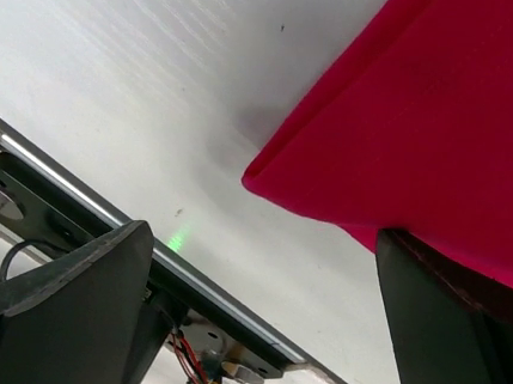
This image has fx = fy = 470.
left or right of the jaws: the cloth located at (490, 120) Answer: right
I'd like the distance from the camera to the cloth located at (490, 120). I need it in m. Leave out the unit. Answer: 0.113
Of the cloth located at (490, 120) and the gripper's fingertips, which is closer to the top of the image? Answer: the cloth located at (490, 120)
